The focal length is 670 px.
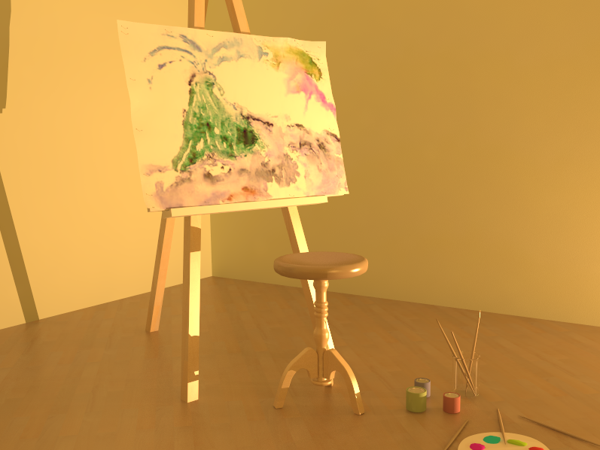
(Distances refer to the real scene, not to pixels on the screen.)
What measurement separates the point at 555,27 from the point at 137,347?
8.74 feet

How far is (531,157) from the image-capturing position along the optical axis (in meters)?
3.64

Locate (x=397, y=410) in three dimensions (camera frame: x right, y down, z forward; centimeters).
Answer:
(36, 68, 244)

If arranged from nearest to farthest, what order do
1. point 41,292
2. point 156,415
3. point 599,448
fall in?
point 599,448
point 156,415
point 41,292

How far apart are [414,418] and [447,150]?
76.2 inches

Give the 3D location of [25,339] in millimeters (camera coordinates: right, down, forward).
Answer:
(-1418, 592, 3369)

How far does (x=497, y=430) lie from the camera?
2266 mm

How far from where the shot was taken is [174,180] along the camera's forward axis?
252cm

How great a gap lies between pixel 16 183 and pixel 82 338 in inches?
37.5

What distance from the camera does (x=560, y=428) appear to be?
228 cm

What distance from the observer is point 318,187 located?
2992mm

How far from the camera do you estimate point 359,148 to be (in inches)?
166

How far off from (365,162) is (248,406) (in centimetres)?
211

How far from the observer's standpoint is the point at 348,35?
13.7 feet

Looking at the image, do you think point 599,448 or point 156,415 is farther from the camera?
point 156,415

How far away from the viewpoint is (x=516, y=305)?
12.4 ft

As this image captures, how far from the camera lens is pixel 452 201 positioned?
3913 millimetres

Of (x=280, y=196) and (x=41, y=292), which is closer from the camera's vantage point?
(x=280, y=196)

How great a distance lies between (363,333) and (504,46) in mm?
1714

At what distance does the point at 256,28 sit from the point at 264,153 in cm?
202

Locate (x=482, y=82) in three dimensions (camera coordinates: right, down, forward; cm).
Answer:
(100, -78, 375)

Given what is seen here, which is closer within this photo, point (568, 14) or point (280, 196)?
point (280, 196)

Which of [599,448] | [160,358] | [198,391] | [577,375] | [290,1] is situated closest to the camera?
[599,448]
